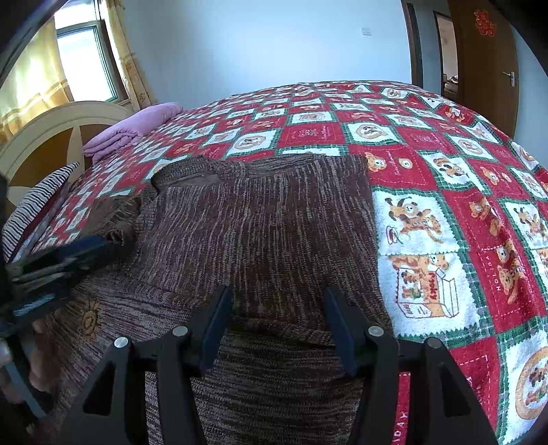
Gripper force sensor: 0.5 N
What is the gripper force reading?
The gripper force reading is 0.5 N.
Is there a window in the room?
Yes, there is.
Say the depth of the brown knitted sweater at pixel (260, 219). Measure in meters. No need to be exact. Answer in JSON.
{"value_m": 0.17}
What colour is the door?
The door is brown.
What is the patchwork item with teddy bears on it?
It is a quilt.
